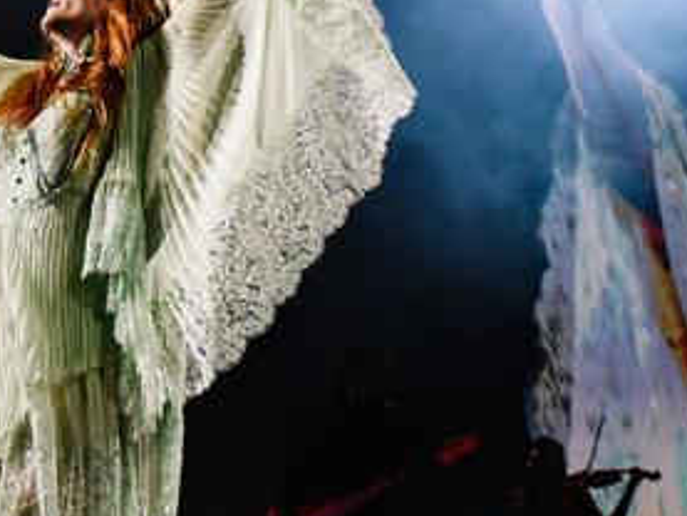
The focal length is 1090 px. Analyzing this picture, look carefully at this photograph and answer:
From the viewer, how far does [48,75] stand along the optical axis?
1.96 metres

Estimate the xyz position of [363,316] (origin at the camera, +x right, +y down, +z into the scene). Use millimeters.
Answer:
(82, 235, 4446)

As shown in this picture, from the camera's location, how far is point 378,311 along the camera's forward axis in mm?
4443

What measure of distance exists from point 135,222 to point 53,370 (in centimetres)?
26

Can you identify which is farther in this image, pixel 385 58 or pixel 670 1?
pixel 670 1

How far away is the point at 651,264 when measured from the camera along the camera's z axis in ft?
14.7

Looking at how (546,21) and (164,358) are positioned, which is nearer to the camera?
(164,358)

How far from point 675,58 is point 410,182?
3.97 feet

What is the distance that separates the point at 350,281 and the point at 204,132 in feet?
8.76

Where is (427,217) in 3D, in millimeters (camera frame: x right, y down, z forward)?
(348, -171, 4473)

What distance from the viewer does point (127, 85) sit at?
184 cm

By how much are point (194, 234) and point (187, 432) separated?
2.80 meters

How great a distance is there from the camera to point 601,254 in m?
4.45

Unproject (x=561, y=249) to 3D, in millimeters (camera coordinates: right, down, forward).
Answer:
(899, -37, 4450)

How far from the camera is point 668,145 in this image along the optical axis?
14.7ft

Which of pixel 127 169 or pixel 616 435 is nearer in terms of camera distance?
pixel 127 169

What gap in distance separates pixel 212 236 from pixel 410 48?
2892mm

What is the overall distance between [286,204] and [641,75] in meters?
3.09

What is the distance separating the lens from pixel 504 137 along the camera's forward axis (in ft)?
14.7

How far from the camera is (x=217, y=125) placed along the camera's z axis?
1803 mm

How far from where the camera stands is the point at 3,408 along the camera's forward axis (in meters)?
1.70
